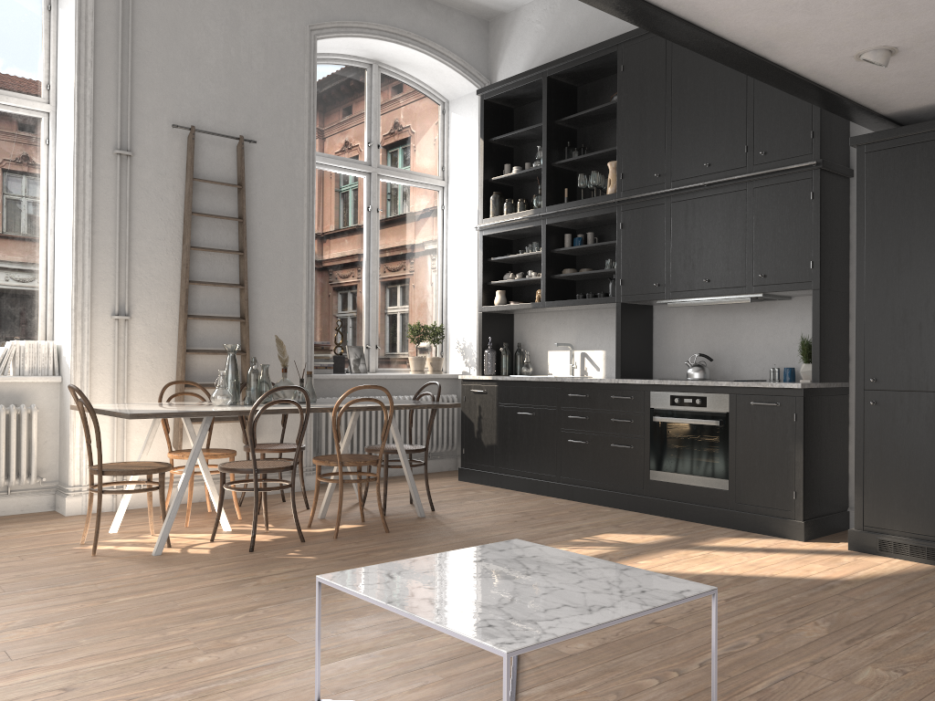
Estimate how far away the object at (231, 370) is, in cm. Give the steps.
Edges: (231, 344), (232, 404)
Physical size ≈ 39.0 cm
Size in the image = √((232 − 231)² + (404 − 344)²) = 60 px
Focal length ≈ 810 px
Distance = focal length × physical size / size in the image = 810 × 39.0 / 60 = 526.5 cm
